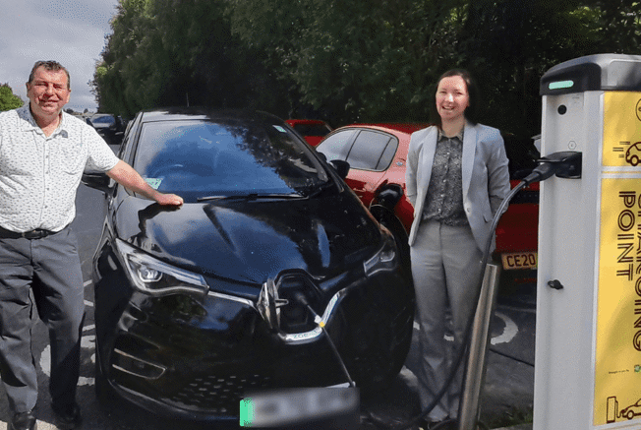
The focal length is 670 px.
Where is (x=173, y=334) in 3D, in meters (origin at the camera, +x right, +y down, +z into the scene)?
(-0.64, 0.52, 2.88)

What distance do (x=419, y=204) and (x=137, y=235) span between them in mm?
1376

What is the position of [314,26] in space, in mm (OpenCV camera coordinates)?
(-170, -4686, 16816)

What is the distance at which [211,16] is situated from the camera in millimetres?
29389

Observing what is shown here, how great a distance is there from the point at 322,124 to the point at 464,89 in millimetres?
12593

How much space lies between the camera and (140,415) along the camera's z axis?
11.4ft

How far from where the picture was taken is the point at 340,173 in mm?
4524

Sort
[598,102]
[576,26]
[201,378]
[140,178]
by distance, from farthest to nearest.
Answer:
[576,26], [140,178], [201,378], [598,102]

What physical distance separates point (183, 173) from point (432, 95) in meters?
1.50

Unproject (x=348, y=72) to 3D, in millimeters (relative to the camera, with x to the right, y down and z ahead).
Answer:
(660, -3411, 16225)

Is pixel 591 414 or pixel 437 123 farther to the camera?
pixel 437 123

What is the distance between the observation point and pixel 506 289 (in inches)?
190

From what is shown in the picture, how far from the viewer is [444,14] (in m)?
14.2

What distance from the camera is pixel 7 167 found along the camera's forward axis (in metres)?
3.03

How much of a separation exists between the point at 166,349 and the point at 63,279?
72cm

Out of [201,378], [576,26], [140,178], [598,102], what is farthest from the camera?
[576,26]

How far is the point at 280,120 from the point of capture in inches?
202

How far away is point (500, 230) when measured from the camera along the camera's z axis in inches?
181

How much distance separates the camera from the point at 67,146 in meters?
3.19

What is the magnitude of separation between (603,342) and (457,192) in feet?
3.66

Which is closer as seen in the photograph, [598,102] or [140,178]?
[598,102]

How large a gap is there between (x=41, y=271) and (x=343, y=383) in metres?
1.53
